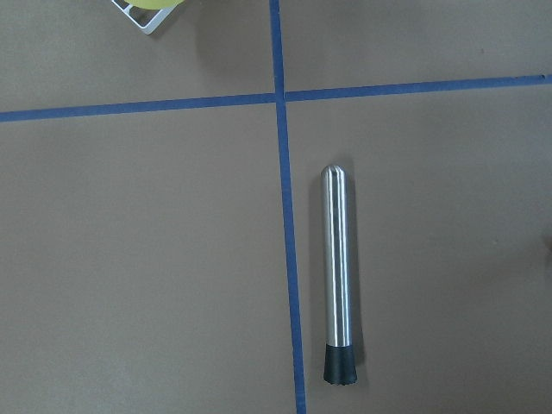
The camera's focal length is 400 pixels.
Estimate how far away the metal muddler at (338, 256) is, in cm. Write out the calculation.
Actual span: about 20.8 cm
Opposite edges: (338, 165), (340, 384)
Span in the image = sqrt((340 - 338)^2 + (384 - 165)^2) = 219 px
Distance from the camera = focal length * actual span / span in the image = 400 * 20.8 / 219 = 38.0 cm
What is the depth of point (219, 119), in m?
0.40
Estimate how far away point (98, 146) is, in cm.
40.6
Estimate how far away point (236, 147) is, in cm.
40.4
